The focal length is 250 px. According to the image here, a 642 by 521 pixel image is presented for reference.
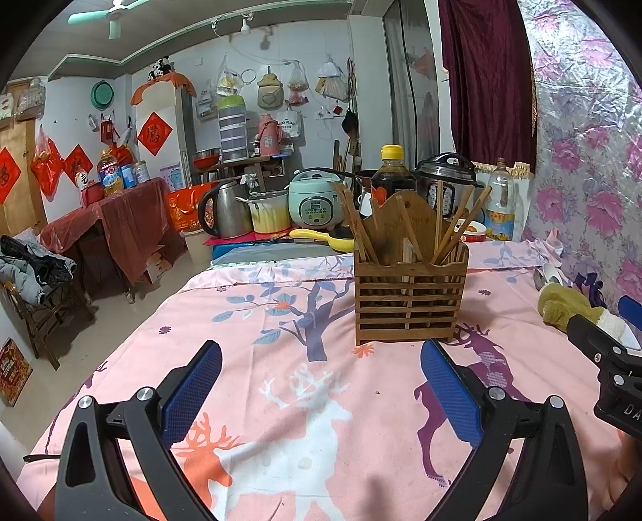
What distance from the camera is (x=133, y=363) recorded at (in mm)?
281

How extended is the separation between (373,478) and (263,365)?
0.192 m

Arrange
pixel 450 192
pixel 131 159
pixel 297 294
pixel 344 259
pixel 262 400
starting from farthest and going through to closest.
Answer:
pixel 131 159 → pixel 450 192 → pixel 344 259 → pixel 297 294 → pixel 262 400

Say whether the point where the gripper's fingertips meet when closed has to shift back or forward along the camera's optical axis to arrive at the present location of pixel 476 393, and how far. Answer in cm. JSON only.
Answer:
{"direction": "back", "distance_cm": 6.7}

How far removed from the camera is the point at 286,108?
192.0 centimetres

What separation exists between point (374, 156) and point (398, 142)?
0.909 ft

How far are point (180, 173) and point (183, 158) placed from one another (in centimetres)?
14.8

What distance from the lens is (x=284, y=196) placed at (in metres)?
0.880

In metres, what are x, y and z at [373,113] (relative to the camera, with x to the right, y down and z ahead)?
(0.450, -1.403, 1.815)

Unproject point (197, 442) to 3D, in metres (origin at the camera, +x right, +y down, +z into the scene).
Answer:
(-0.127, 0.172, 0.183)

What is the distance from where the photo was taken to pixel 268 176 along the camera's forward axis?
76.66 inches

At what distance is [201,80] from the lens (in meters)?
1.682

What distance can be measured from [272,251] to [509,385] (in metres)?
0.719

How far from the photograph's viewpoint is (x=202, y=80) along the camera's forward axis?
5.535 ft

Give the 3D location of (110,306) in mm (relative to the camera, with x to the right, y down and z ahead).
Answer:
(-1612, 259, 1354)

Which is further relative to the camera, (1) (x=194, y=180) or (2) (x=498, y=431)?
(1) (x=194, y=180)

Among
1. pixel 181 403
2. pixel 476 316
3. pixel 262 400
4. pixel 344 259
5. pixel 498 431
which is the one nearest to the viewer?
pixel 498 431

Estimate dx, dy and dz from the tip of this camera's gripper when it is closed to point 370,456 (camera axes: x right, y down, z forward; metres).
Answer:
(0.043, 0.130, 0.044)

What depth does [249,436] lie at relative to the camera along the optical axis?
0.647 ft

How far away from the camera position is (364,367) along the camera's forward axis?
0.926 ft

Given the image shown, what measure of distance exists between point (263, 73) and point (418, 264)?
247.0 centimetres

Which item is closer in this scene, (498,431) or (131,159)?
(498,431)

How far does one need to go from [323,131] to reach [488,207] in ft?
6.123

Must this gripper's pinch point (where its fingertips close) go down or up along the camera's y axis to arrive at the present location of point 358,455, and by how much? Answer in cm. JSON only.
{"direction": "down", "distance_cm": 13.0}

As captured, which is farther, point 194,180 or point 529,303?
point 194,180

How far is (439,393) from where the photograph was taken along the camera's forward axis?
3.37 inches

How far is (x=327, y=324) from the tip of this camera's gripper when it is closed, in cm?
24.2
